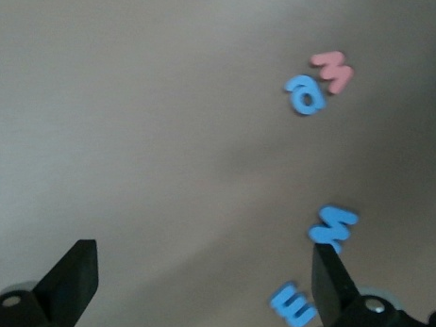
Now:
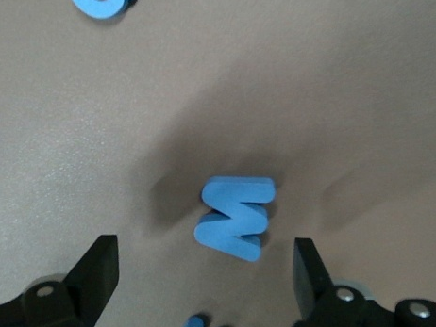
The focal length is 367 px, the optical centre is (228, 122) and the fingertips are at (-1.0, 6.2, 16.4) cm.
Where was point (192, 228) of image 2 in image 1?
[307, 230]
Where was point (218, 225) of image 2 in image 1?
[322, 231]
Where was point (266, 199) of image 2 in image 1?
[352, 222]
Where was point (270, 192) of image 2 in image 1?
[354, 219]
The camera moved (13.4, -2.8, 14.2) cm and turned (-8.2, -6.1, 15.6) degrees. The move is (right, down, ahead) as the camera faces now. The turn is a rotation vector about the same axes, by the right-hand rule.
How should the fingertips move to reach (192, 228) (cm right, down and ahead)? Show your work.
In image 1: (307, 230)
Lens distortion: small
Corrected for the turn = (307, 230) rotated by (8.2, 6.1, -15.6) degrees = (365, 148)
Shift in x = 365 - 192 = 173 px
Pixels from centre = 365 - 228 = 137 px
Depth = (focal length * move right - pixels from centre * move ahead) / shift = (367 * 13.4 - 137 * 14.2) / 173 = (4917.8 - 1945.4) / 173 = 2972.4 / 173 = 17.2 cm
Right of the camera = (x - centre x) * depth / focal length = (192 - 228) * 17.2 / 367 = -1.7 cm
Down from the camera = (y - centre y) * depth / focal length = (228 - 122) * 17.2 / 367 = 5.0 cm
Offset = (right, down, depth) - fingertips = (-1.7, 5.0, 17.2) - (-1.0, 6.2, 16.4) = (-0.7, -1.2, 0.8) cm
Would closing now pinch that exact spot? maybe
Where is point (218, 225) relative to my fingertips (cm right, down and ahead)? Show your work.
In image 1: (322, 231)
Lens distortion: small
Corrected for the turn = (322, 231) rotated by (8.2, 6.1, -15.6) degrees = (381, 145)
Shift in x = 381 - 218 = 163 px
Pixels from centre = 381 - 228 = 153 px
Depth = (focal length * move right - pixels from centre * move ahead) / shift = (367 * 13.4 - 153 * 14.2) / 163 = (4917.8 - 2172.6) / 163 = 2745.2 / 163 = 16.8 cm
Right of the camera = (x - centre x) * depth / focal length = (218 - 228) * 16.8 / 367 = -0.5 cm
Down from the camera = (y - centre y) * depth / focal length = (225 - 122) * 16.8 / 367 = 4.7 cm
Offset = (right, down, depth) - fingertips = (-0.5, 4.7, 16.8) - (-1.0, 6.2, 16.4) = (0.5, -1.5, 0.4) cm
Would closing now pinch that exact spot? maybe
